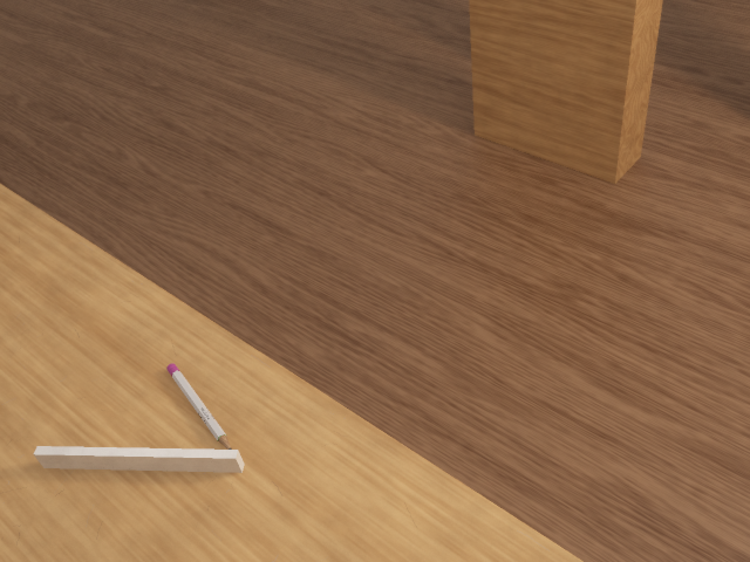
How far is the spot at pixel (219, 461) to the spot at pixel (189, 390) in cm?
9.7
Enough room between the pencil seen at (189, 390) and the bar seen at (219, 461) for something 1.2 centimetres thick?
no
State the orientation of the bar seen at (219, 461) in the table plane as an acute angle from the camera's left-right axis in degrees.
6
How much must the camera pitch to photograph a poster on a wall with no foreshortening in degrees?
44
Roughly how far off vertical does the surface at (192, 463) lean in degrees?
2
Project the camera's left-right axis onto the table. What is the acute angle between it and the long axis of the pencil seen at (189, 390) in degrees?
54
